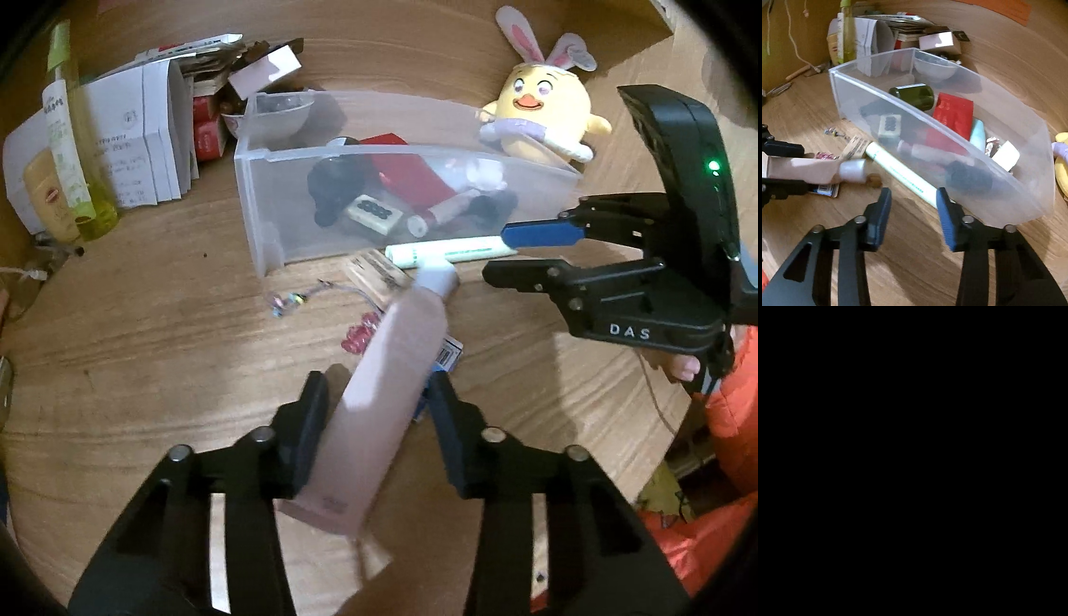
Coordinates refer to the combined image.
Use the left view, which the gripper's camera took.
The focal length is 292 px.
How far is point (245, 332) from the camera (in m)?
0.142
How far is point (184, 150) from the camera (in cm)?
19.4
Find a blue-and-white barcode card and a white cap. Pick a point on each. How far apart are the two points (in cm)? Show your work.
Blue-and-white barcode card: at (449, 354), depth ≈ 14.2 cm
White cap: at (436, 274), depth ≈ 16.2 cm
Gap in the image plane ≈ 4.2 cm
Depth gap = 16.2 - 14.2 = 2.0 cm
Total distance = √(gap in the image plane² + depth gap²) = √(4.2² + 2.0²) = 4.7 cm
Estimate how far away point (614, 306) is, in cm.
9.8
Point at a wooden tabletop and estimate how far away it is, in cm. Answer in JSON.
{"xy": [142, 341], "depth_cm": 12.5}
